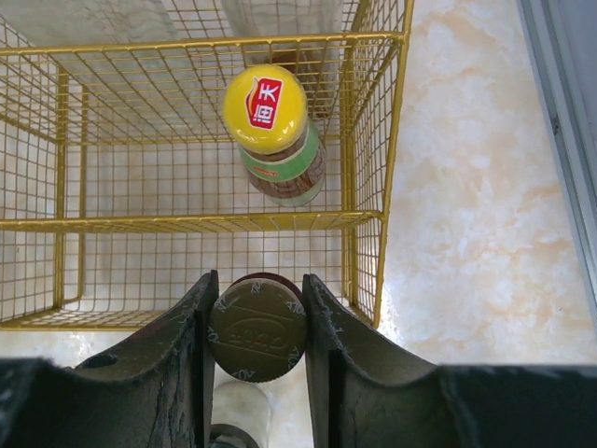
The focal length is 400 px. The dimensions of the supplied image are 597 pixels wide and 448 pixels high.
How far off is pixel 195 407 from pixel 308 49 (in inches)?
6.60

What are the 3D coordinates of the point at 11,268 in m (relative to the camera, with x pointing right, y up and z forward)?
(-0.278, -0.043, 0.371)

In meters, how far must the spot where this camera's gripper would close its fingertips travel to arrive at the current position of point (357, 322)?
0.06

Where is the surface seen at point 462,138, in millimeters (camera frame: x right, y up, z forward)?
(152, 80, 385)

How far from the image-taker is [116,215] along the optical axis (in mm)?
374

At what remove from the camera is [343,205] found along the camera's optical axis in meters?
0.37

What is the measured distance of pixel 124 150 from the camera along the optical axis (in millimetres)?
376

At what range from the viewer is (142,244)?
375 millimetres

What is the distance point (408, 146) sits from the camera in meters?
0.38

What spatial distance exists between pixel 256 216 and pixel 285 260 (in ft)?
0.52

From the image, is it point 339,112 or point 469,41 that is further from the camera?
point 469,41

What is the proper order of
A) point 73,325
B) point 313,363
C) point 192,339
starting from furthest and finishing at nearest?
point 73,325 > point 313,363 > point 192,339

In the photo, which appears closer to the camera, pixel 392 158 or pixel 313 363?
pixel 313 363

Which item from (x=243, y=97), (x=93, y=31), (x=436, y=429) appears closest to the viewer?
(x=436, y=429)

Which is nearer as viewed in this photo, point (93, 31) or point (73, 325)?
point (93, 31)

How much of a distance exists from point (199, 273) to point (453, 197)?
248mm

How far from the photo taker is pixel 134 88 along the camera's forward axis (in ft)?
0.75

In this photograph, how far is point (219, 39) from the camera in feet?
0.58

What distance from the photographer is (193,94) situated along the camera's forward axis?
10.05 inches

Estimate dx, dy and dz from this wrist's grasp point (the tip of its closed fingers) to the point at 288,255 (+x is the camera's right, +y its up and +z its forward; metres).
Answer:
(0.004, -0.008, 0.229)

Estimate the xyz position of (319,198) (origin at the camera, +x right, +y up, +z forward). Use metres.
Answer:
(0.019, 0.024, 0.376)

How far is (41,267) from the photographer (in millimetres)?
372

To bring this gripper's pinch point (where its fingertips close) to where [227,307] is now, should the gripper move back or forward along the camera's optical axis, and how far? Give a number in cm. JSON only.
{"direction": "back", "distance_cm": 3.8}

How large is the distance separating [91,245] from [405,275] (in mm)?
298

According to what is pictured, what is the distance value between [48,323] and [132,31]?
0.20m

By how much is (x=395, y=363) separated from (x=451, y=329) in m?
0.34

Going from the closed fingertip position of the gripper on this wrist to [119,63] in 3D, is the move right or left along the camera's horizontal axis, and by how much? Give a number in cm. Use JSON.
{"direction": "left", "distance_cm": 7.5}
